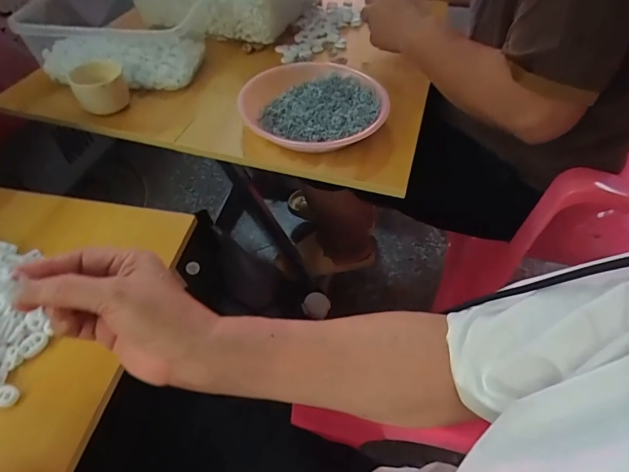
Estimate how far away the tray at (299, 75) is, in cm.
52.9
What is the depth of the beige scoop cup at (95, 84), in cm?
55.0
